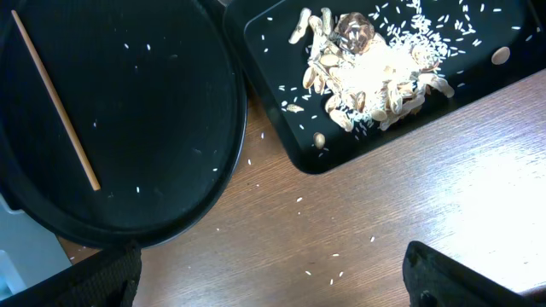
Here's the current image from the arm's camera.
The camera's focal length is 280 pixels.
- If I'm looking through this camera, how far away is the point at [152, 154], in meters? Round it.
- 0.34 meters
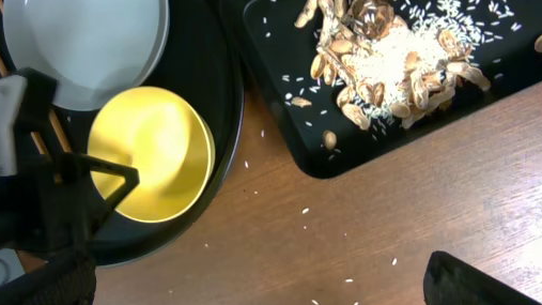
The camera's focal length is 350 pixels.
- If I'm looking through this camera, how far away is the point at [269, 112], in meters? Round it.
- 0.31 meters
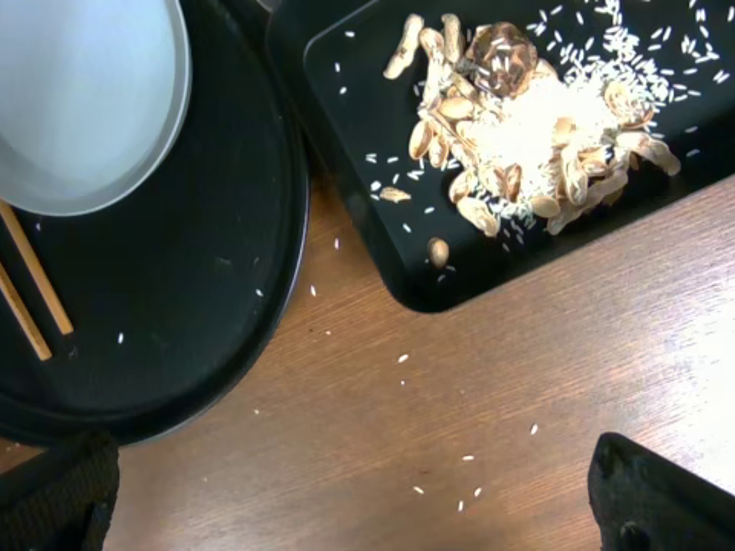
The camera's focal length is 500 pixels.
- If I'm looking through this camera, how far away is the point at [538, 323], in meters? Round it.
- 0.30 meters
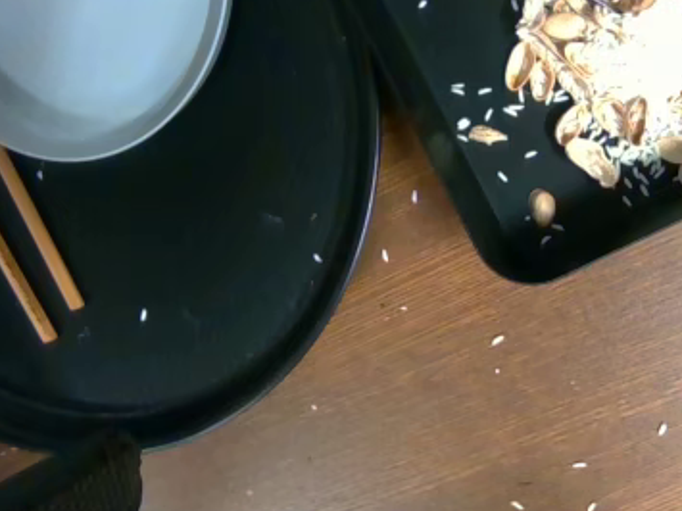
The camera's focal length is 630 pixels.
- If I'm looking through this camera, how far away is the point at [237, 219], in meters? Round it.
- 0.34 meters
